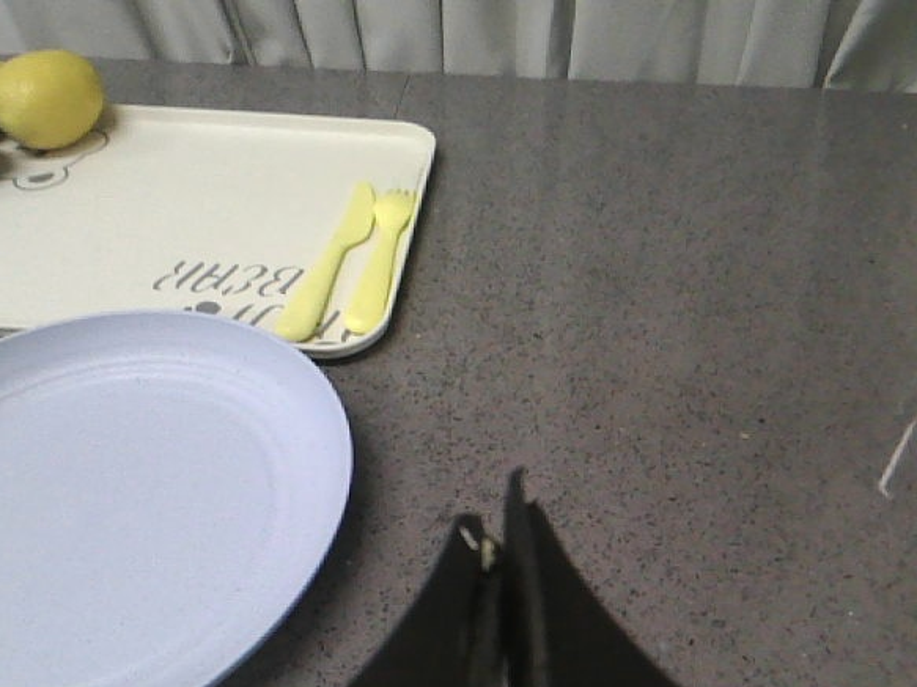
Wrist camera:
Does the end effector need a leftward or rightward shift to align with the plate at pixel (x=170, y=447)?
left
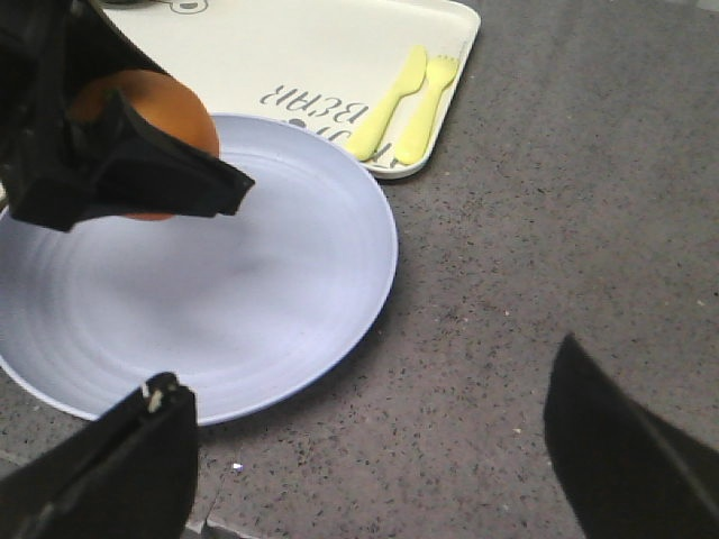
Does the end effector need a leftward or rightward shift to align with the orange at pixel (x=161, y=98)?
left
